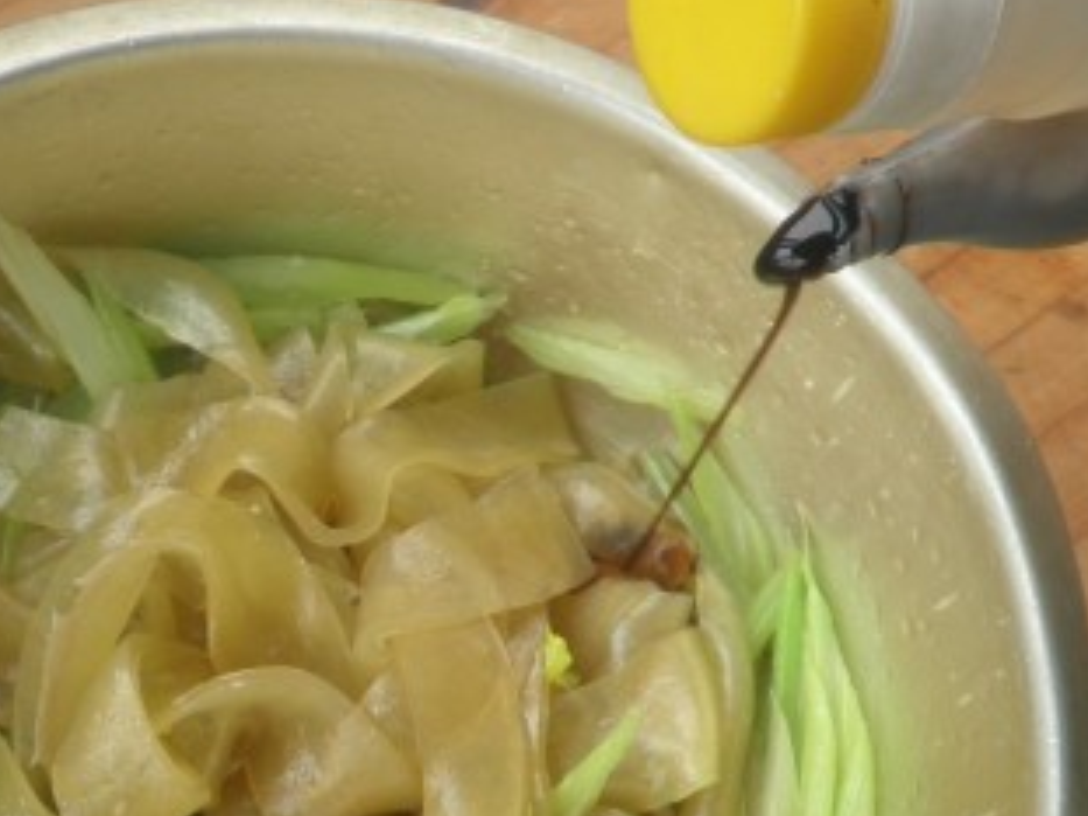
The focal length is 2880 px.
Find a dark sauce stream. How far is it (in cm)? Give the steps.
Position in the image: (718, 418)
Edges: (631, 565), (802, 281)
Span in the image = sqrt((802 - 631)**2 + (565 - 281)**2) = 332 px
Physical span ~ 4.4 cm
Distance = focal length * physical span / span in the image = 2880 * 4.4 / 332 = 38.2 cm
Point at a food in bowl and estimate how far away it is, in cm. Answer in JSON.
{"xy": [292, 796], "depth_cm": 39.9}
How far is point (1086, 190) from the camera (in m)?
0.330
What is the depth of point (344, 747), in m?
0.396
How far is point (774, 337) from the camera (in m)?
0.394
